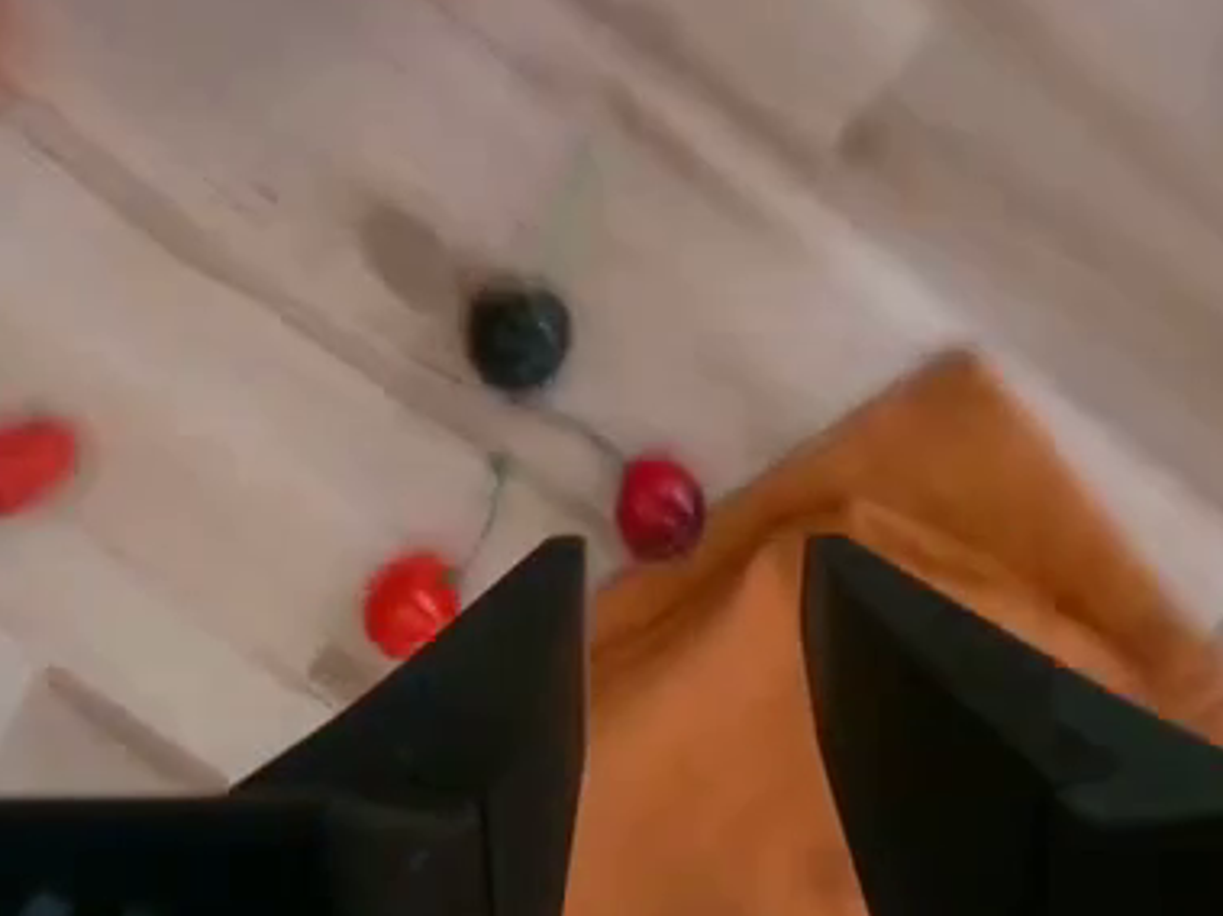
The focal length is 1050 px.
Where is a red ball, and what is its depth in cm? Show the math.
Location: (659, 511)
Opposite edges: (659, 456), (659, 559)
Size in the image = 559 - 456 = 103 px
Real size: about 2.4 cm
Distance from the camera = focal length * real size / size in the image = 1050 * 2.4 / 103 = 24.5 cm
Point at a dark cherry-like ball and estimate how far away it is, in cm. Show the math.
Location: (514, 330)
Opposite edges: (517, 285), (517, 395)
Size in the image = 395 - 285 = 110 px
Real size: about 2.4 cm
Distance from the camera = focal length * real size / size in the image = 1050 * 2.4 / 110 = 22.9 cm
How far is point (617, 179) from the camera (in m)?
0.23
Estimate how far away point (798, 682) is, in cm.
25.1
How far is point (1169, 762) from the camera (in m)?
0.06
